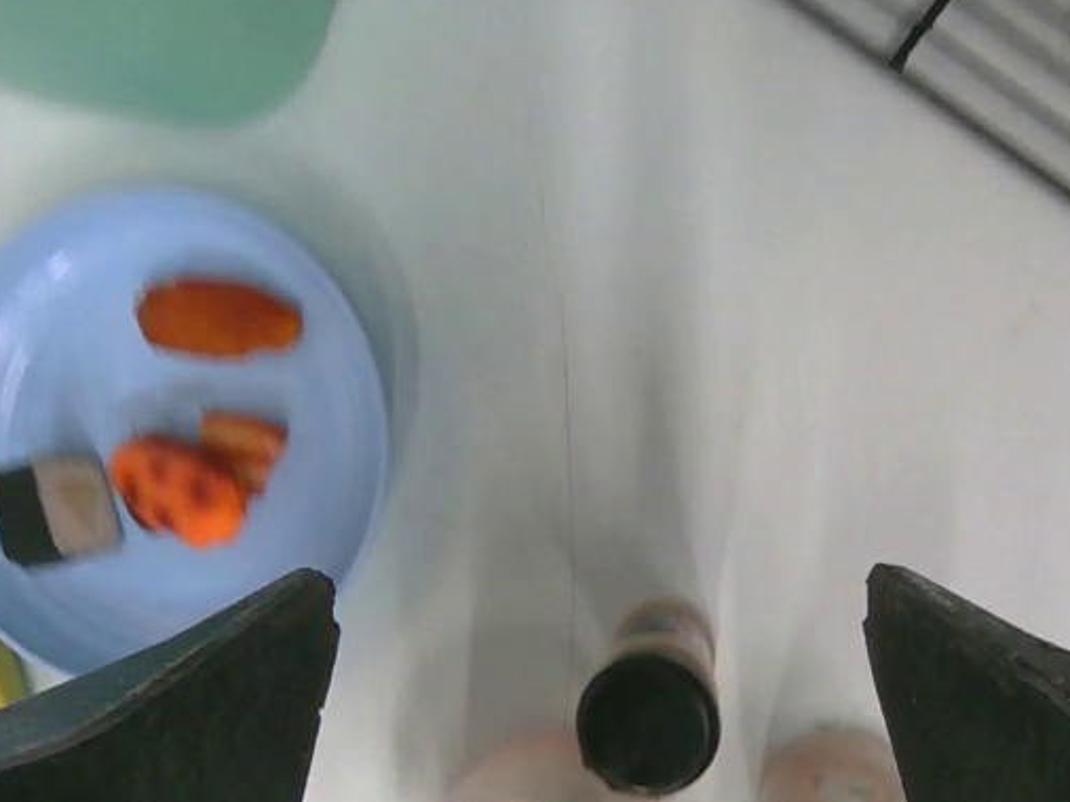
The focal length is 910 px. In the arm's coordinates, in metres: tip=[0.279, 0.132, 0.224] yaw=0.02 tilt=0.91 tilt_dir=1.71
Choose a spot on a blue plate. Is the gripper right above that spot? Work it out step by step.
Blue plate: pixel (51, 383)
Where the gripper would land: (683, 537)
Gap right in the image ≈ -0.265 m
Gap up in the image ≈ 0.065 m
Image right, in the arm's axes = (cos(yaw), sin(yaw)) = (cos(0.02), sin(0.02)) = (1.000, 0.020)
Image up, in the arm's axes = (-sin(yaw), cos(yaw)) = (-0.020, 1.000)
Move = gap right × image right + gap up × image up = -0.265 × (1.000, 0.020) + 0.065 × (-0.020, 1.000) = (-0.266, 0.060) m
Target = tip + move = (0.279, 0.132) + (-0.266, 0.060) = (0.013, 0.192) m
Distance to move = √((-0.266)² + 0.060²) = 0.273 m
Lined up (within 0.02 m)? 0.273 ≥ 0.02, so no
